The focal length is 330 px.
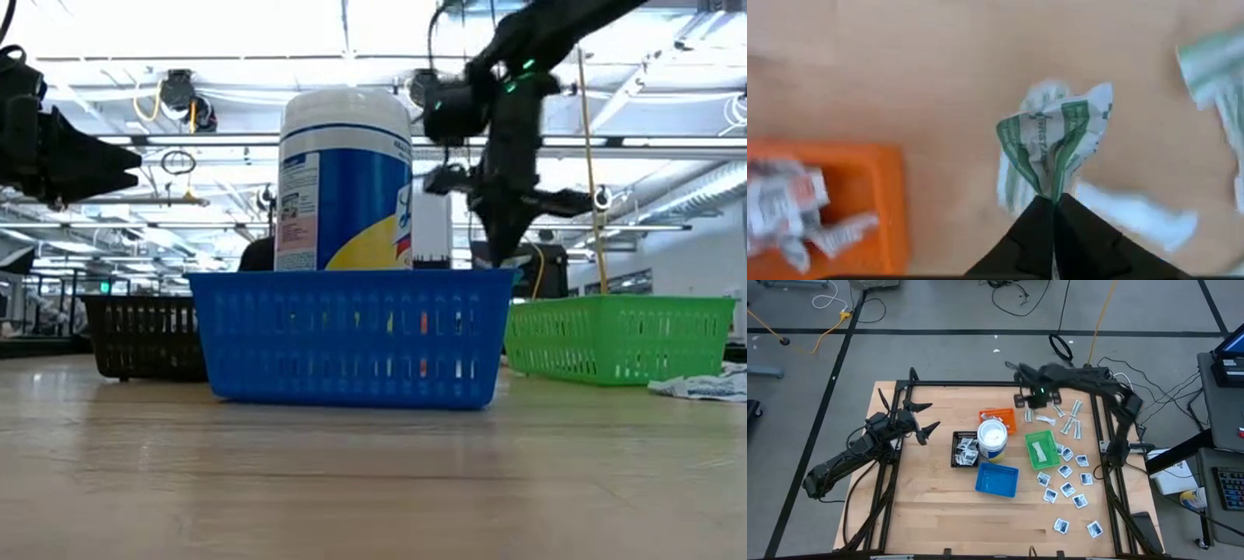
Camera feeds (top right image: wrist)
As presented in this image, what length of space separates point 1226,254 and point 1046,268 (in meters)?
0.215

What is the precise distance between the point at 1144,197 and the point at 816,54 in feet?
0.770

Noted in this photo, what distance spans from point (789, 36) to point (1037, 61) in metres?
0.162

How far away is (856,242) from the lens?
0.786 feet

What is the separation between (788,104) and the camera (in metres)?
0.238

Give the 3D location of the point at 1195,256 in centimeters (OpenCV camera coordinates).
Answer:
(13.7, 8.0, 21.4)

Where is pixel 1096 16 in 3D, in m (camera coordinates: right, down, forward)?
(0.056, -0.069, 0.183)

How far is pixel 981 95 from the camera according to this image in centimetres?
21.0

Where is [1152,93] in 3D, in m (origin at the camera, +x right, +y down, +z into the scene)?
(0.092, -0.027, 0.189)

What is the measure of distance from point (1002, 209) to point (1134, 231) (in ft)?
0.302

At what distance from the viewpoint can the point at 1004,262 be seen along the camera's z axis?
0.199 feet

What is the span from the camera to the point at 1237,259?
207mm

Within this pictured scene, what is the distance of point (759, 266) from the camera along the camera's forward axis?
24.0 cm

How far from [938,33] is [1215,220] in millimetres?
212

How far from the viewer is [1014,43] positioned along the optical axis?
19.6cm

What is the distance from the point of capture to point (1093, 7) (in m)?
0.181

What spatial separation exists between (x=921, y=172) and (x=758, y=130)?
0.414 ft

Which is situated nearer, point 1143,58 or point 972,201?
point 1143,58

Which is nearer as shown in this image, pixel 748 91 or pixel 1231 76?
pixel 1231 76

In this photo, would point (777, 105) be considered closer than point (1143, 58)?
No

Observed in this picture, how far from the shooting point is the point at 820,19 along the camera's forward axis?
216mm
